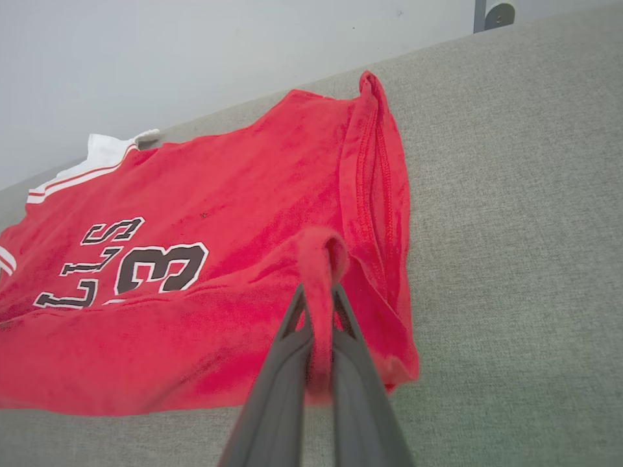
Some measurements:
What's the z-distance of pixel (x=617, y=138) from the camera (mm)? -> 193
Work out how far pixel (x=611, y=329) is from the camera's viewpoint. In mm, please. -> 144
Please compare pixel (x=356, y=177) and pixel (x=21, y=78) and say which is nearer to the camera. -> pixel (x=356, y=177)
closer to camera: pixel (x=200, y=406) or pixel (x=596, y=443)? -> pixel (x=596, y=443)
